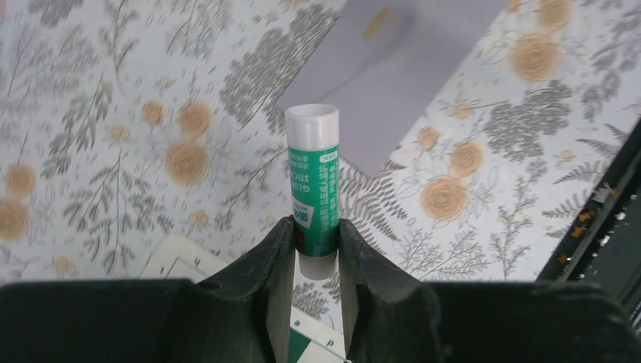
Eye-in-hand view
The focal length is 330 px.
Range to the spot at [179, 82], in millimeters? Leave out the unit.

294

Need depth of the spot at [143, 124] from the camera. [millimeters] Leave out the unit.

297

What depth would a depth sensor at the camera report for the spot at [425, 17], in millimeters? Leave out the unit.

283

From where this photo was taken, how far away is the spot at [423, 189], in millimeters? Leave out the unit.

295

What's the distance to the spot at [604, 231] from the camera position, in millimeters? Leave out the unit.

296

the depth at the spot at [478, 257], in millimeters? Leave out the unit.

298

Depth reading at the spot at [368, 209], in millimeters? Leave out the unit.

297

